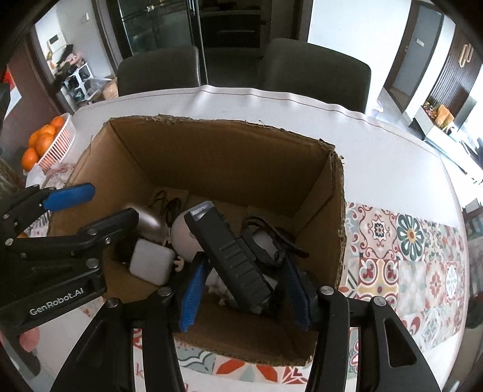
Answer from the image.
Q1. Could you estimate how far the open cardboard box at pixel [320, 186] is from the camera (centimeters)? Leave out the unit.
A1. 14.8

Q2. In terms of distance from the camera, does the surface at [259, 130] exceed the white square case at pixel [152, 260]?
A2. No

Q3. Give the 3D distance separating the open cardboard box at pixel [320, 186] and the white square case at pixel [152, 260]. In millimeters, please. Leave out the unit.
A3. 181

